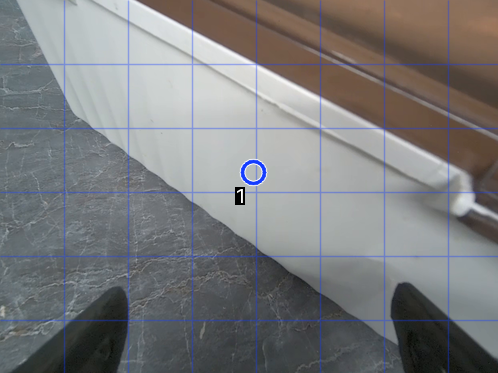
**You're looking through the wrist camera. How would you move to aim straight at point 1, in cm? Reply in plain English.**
0.3 cm left and 2.6 cm up, roughly.

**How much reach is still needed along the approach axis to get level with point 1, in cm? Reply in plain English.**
About 4.5 cm.

